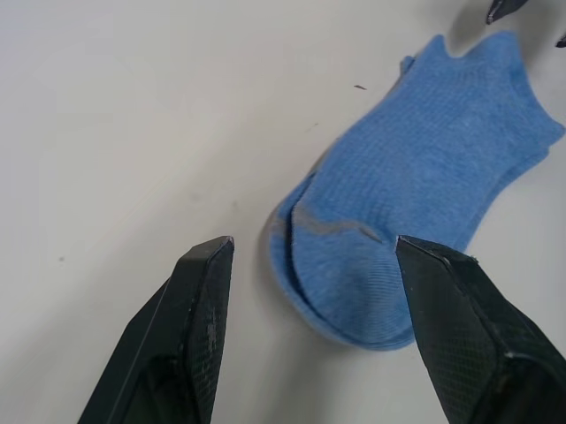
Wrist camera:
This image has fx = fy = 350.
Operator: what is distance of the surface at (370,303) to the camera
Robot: That's 12.6 cm.
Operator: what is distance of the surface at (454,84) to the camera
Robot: That's 20.3 cm.
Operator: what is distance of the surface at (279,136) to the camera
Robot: That's 17.0 cm.
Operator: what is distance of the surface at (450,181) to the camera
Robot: That's 17.0 cm.
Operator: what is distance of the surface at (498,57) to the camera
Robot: That's 20.7 cm.
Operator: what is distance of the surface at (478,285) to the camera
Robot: That's 6.8 cm.
